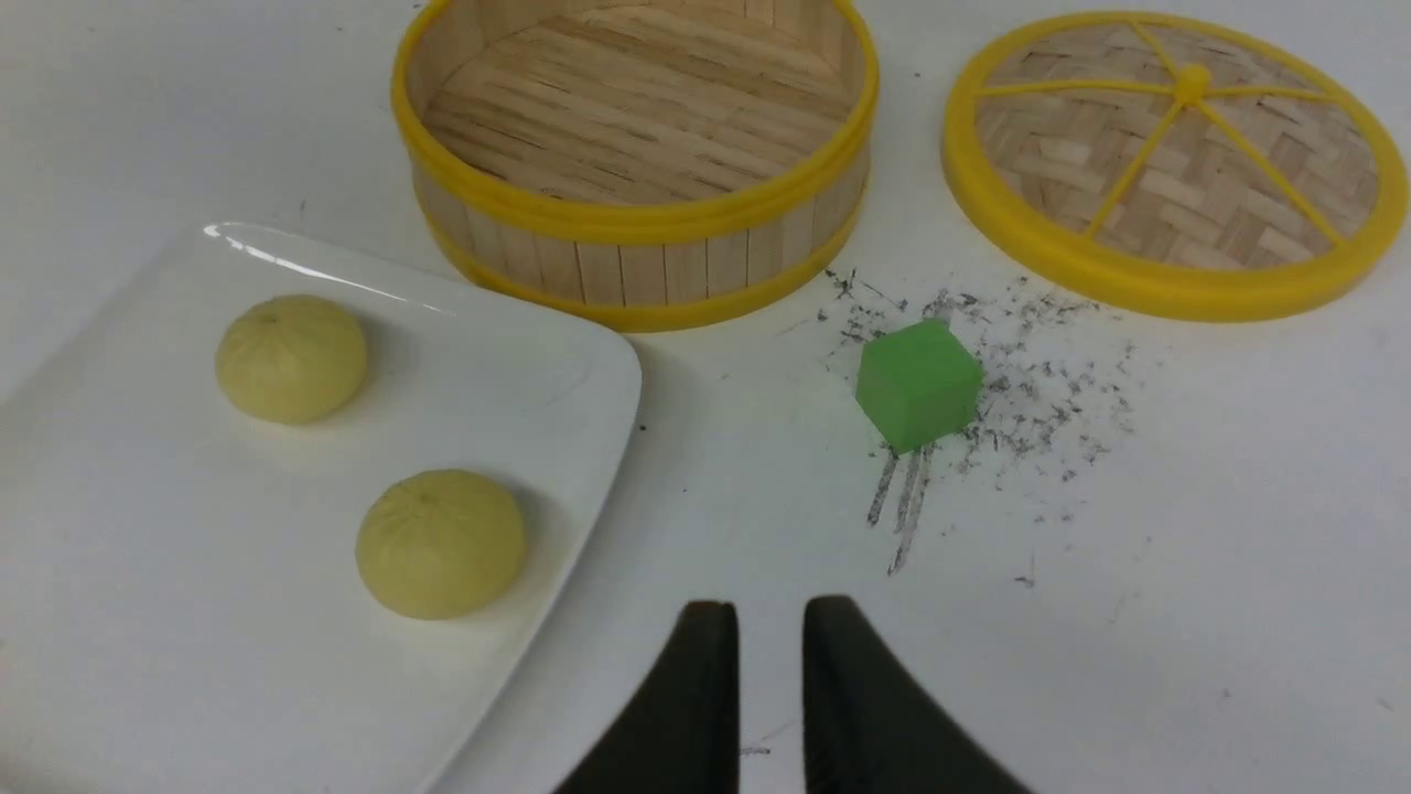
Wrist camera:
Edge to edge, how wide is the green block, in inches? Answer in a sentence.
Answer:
From the image, the width of the green block is estimated at 1.9 inches.
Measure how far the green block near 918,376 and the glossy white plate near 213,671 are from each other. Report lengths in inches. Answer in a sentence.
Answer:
The distance from the green block near 918,376 to the glossy white plate near 213,671 is 10.7 inches.
